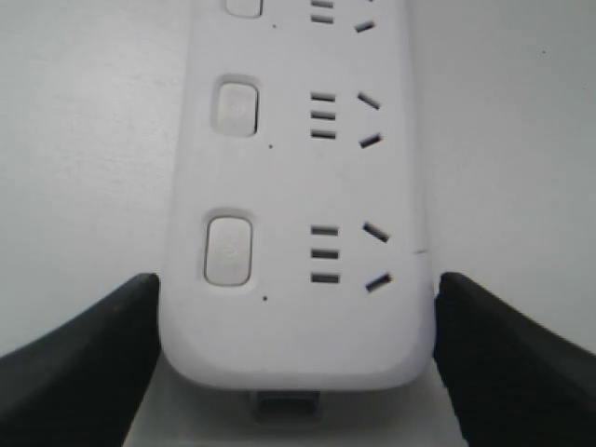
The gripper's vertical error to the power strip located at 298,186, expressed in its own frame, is 3.2 cm up.
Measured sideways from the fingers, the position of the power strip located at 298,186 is 0.1 cm left.
